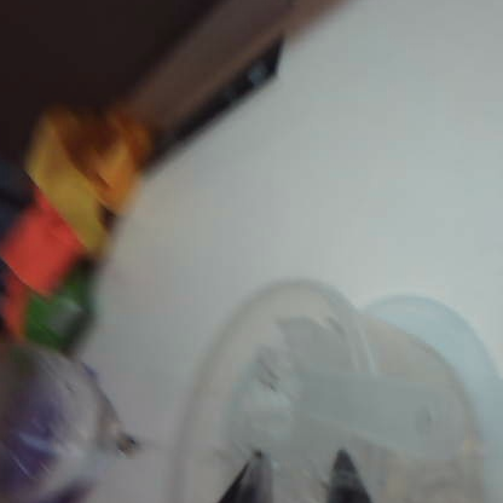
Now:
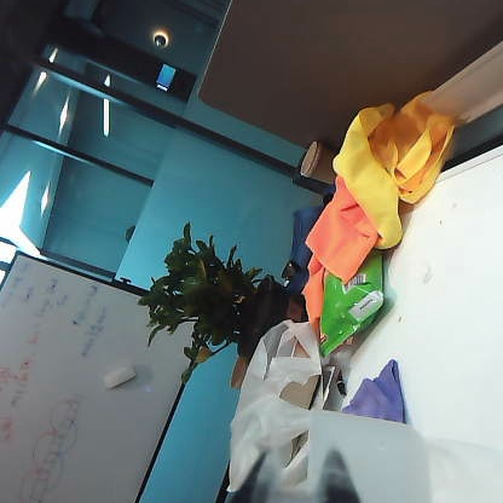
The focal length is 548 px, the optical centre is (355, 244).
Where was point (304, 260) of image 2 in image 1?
[4, 278]
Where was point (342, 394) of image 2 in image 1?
hidden
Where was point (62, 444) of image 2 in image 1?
out of view
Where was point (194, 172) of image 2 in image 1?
out of view
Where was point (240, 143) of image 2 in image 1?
out of view
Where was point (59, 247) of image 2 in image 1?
out of view
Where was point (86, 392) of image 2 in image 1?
out of view
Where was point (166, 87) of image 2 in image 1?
out of view
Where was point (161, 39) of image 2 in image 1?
out of view
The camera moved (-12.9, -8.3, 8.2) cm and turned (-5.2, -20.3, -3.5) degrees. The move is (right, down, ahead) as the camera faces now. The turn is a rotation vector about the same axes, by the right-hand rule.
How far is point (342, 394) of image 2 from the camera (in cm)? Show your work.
In image 1: hidden, so can't triangulate
Estimated depth: about 79.4 cm
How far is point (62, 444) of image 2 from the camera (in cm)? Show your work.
In image 1: out of view, so can't triangulate
Estimated depth: about 249.5 cm
